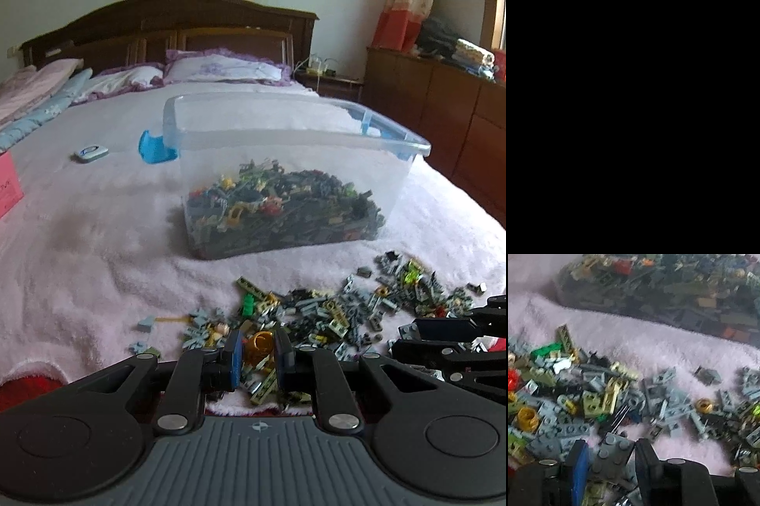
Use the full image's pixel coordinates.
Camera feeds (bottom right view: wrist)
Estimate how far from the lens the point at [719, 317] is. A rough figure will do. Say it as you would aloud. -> Twenty-eight centimetres
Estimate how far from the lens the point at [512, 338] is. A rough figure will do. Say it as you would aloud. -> Twenty-nine centimetres
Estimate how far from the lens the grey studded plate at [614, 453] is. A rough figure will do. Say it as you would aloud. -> Fifteen centimetres
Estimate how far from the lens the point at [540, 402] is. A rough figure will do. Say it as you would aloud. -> Twenty-four centimetres
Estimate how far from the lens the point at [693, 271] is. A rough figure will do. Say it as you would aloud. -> Twenty-six centimetres
